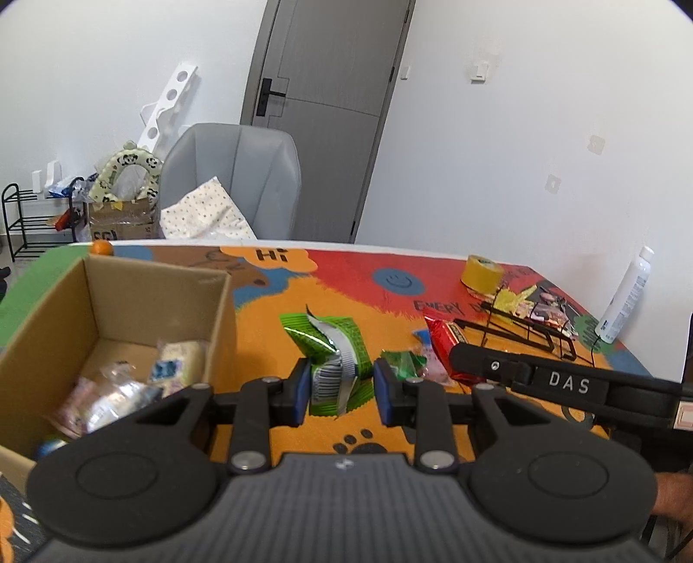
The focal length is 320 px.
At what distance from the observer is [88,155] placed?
1.354 m

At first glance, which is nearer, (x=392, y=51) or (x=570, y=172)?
(x=570, y=172)

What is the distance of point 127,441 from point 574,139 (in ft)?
3.587

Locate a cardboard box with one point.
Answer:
(56, 329)

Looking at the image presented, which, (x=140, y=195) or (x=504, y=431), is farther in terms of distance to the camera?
(x=140, y=195)

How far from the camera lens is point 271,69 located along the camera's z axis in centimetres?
150.0

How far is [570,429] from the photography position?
60 millimetres

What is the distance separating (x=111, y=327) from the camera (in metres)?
0.269

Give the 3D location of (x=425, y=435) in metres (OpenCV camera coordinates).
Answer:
(0.020, 0.035, 0.071)

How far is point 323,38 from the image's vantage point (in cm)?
147.0

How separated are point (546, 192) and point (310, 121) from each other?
1.431 meters

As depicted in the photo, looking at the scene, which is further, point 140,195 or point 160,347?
point 140,195

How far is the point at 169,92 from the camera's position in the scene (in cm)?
133.1

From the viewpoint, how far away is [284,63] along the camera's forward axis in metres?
1.505

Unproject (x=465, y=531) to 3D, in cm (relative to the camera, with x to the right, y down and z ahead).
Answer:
(2.0, 4.0, 3.9)

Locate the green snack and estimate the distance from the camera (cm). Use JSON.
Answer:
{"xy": [330, 358], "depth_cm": 14.5}

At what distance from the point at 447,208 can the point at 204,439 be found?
1.400 metres

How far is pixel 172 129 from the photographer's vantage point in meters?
1.493

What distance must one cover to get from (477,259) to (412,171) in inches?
44.25
